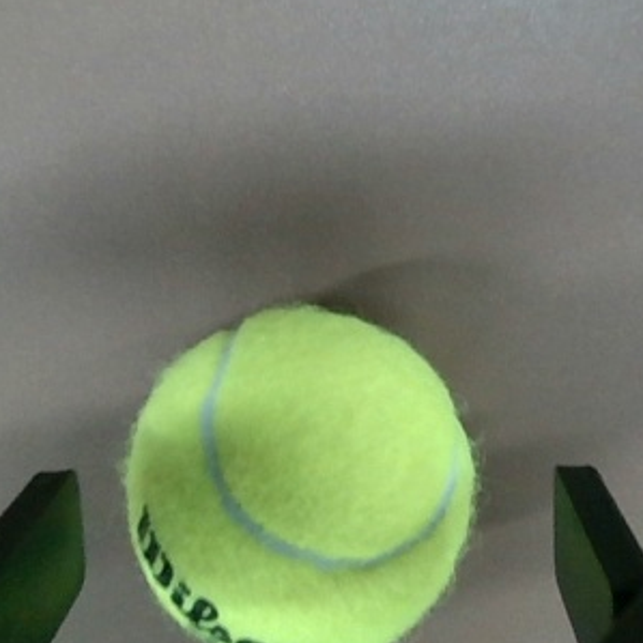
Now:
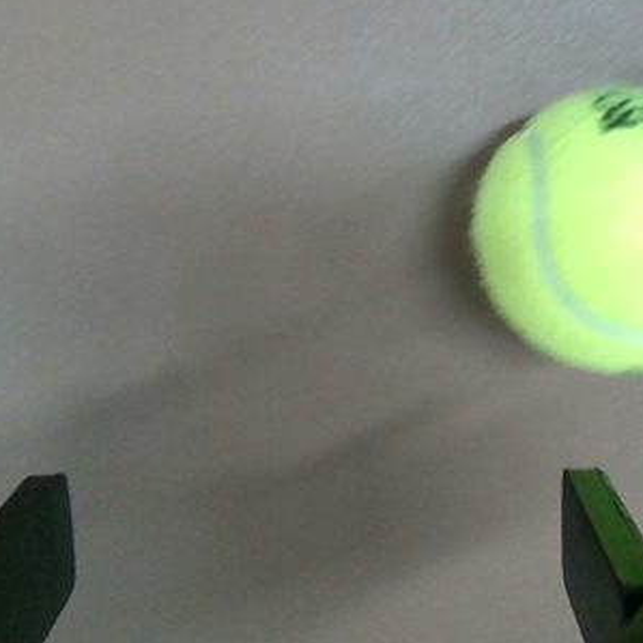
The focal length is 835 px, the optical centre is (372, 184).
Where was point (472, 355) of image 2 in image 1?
out of view
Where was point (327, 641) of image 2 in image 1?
out of view
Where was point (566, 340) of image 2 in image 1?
out of view
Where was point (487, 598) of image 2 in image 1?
out of view
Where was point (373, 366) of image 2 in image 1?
out of view
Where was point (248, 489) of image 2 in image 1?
out of view
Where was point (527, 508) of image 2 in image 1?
out of view
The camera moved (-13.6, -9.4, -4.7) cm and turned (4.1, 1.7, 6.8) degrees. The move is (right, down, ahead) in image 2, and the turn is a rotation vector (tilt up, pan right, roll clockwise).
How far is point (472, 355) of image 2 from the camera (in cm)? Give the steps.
In image 1: out of view, so can't triangulate
Estimated depth ≈ 23.0 cm
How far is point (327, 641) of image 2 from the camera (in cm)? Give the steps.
In image 1: out of view, so can't triangulate
Estimated depth ≈ 23.6 cm
